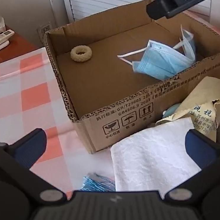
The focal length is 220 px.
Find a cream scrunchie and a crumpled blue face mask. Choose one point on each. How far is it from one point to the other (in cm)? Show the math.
Cream scrunchie: pixel (81, 54), depth ≈ 43.6 cm
Crumpled blue face mask: pixel (162, 60), depth ≈ 33.9 cm
Gap in the image plane ≈ 14.4 cm
Depth gap = 43.6 − 33.9 = 9.7 cm
Straight-line distance = √(gap in the image plane² + depth gap²) = √(14.4² + 9.7²) = 17.4 cm
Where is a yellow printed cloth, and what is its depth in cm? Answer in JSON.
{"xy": [203, 104], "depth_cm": 24.1}
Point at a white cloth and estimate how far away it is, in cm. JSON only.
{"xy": [153, 160], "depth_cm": 23.4}
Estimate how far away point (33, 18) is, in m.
0.997
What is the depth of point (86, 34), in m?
0.452
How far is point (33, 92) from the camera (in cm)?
39.3
